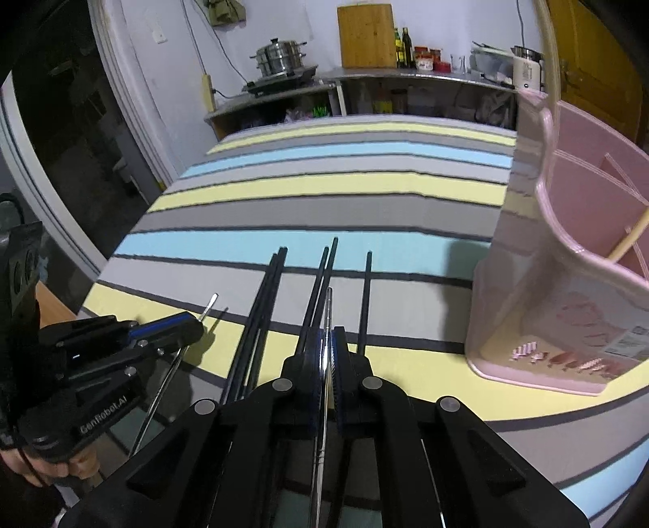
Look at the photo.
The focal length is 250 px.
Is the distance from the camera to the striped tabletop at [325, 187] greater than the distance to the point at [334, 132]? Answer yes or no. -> No
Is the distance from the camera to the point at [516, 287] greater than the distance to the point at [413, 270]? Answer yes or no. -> No
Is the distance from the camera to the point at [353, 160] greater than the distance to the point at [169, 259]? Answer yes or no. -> Yes
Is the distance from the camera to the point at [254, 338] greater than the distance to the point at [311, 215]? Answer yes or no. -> No
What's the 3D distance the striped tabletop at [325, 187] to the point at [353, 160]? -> 7.3 centimetres
